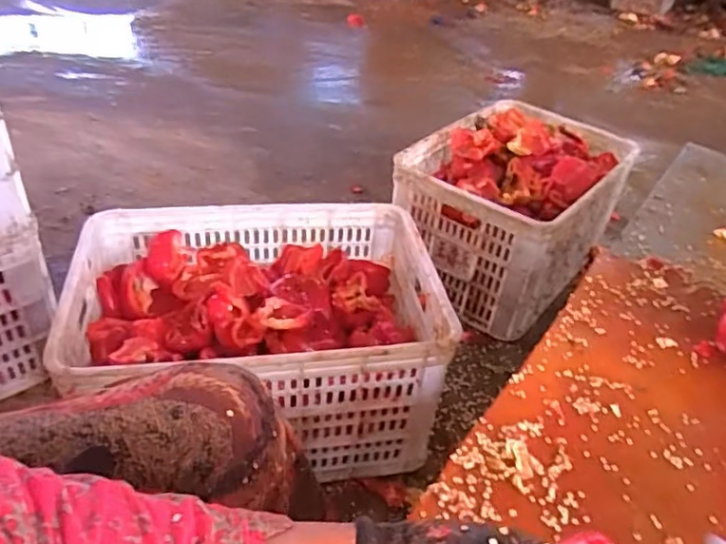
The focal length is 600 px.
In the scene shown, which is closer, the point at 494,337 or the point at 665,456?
the point at 665,456

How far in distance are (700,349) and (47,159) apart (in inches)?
61.99

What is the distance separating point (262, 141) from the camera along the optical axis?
1.814 meters

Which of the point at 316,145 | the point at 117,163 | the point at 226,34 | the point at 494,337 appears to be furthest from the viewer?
the point at 226,34

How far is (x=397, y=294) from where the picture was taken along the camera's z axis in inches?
42.80

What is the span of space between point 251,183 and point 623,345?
1141mm

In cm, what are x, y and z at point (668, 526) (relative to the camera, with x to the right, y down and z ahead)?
(25.2, 21.0, 49.1)

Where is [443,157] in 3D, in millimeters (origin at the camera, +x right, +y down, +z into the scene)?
(179, -255, 1325)

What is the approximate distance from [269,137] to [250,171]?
24.7 centimetres

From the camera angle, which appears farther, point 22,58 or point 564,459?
point 22,58

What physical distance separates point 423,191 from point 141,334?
596 millimetres

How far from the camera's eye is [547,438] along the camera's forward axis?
21.53 inches

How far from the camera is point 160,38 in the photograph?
97.99 inches

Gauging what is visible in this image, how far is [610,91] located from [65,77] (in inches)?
87.06

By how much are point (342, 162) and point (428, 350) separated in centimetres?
102.1

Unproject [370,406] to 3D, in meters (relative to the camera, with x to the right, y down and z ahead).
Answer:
(0.010, 0.187, 0.828)

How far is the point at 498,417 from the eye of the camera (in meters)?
0.565

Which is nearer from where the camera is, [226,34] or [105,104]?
[105,104]

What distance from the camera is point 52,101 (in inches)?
75.78

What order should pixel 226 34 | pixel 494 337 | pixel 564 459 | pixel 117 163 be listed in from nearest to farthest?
pixel 564 459 → pixel 494 337 → pixel 117 163 → pixel 226 34

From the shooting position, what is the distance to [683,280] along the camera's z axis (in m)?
0.790

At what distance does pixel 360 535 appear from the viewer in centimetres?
34.8

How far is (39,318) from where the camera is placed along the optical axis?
95.7 centimetres
